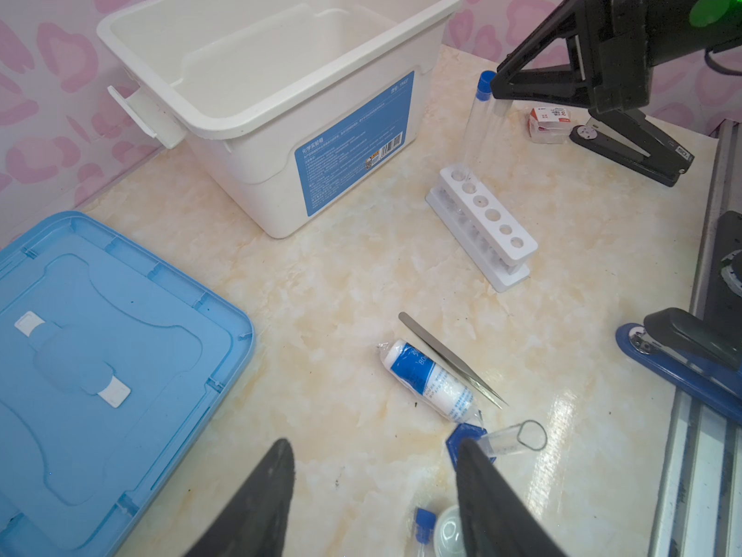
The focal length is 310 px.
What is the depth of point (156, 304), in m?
0.348
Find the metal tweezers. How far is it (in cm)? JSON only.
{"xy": [446, 354], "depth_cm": 31.8}
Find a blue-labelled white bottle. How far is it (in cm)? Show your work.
Position in the image: (416, 370)
Opposite edges: (420, 394), (442, 367)
Apparent span = √((442 − 420)² + (394 − 367)²) = 35 px
True span ≈ 3.1 cm
Depth = focal length × true span / apparent span = 310 × 3.1 / 35 = 27.5 cm
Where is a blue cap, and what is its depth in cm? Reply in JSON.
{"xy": [425, 519], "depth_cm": 25.2}
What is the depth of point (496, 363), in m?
0.323
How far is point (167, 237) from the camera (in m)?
0.399
